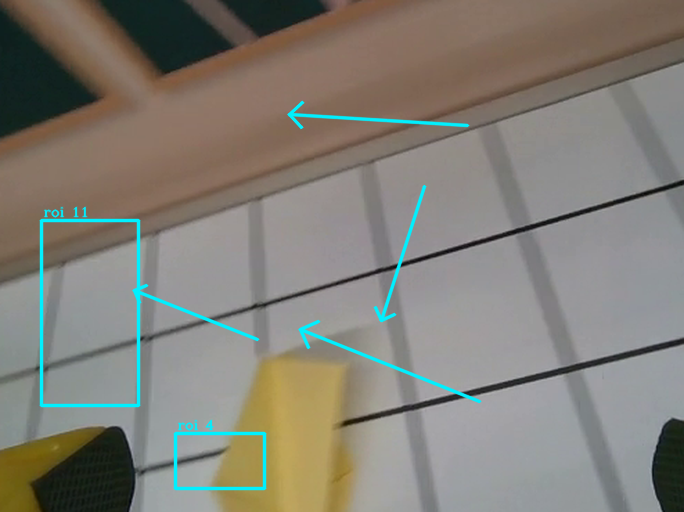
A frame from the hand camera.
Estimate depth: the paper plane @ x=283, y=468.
Along the camera's viewing axis, the paper plane @ x=283, y=468 is 0.338 meters out.

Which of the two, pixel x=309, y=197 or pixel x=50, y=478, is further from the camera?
Between pixel x=309, y=197 and pixel x=50, y=478, the object deeper in the scene is pixel x=309, y=197.

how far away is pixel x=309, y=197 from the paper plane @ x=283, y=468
The 3D distance between the paper plane @ x=283, y=468 and pixel x=309, y=197 comes to 0.209 meters.

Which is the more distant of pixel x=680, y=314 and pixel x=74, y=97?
Looking at pixel x=680, y=314 and pixel x=74, y=97, the one further back is pixel x=74, y=97.

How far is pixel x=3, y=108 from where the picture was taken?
The range from the camera to pixel x=3, y=108 is 0.412 meters.

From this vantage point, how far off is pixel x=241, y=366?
From the viewpoint of this photo, pixel x=241, y=366 is 0.398 meters away.

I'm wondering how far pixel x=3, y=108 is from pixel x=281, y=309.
Measured in 3D, the distance from pixel x=281, y=309 to pixel x=3, y=108 is 0.250 meters.

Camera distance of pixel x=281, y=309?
The distance between the lens and pixel x=281, y=309 is 0.408 meters.

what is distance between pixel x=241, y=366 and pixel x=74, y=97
The straight-line distance between pixel x=241, y=366 and pixel x=74, y=97 is 0.230 meters.

